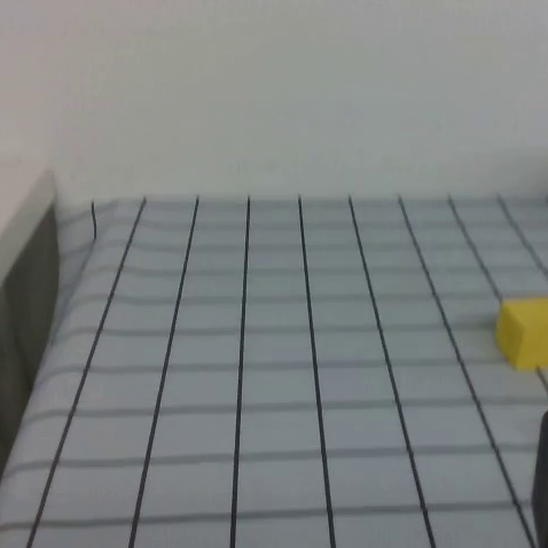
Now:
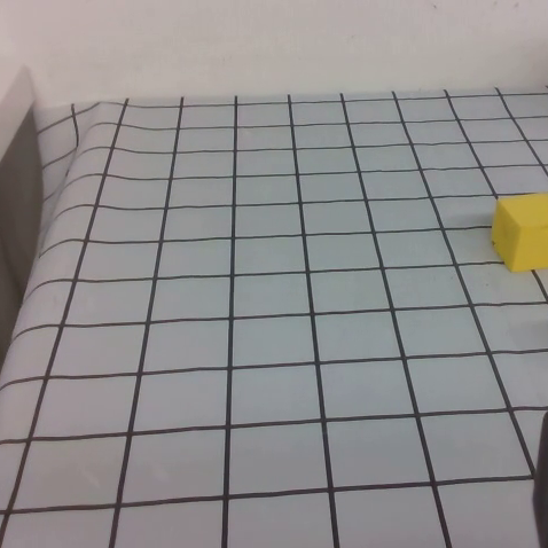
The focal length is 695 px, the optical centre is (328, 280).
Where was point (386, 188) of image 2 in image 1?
[393, 287]
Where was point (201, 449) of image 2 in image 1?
[207, 536]
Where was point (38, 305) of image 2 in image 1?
[49, 391]
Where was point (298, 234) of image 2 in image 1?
[306, 328]
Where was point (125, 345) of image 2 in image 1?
[134, 433]
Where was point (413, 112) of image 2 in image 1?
[418, 216]
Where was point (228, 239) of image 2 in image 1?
[238, 331]
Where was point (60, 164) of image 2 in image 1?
[77, 258]
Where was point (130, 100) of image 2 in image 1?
[147, 198]
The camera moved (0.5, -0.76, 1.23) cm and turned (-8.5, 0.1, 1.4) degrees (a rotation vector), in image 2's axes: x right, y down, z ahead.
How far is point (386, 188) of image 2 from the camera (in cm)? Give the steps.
In image 1: (393, 287)
Lens distortion: small
With the camera's turn undone = (393, 287) rotated by (8.5, -0.1, -1.4) degrees = (391, 182)
Shift in y = 182 - 188 = -6 px, too small to triangulate
Depth by eye ≈ 56.2 cm
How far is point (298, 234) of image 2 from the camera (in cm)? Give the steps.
In image 1: (306, 328)
Lens distortion: small
With the camera's turn undone = (306, 328) rotated by (8.5, -0.1, -1.4) degrees = (305, 225)
Shift in y = 225 - 234 = -9 px, too small to triangulate
Depth by eye ≈ 50.9 cm
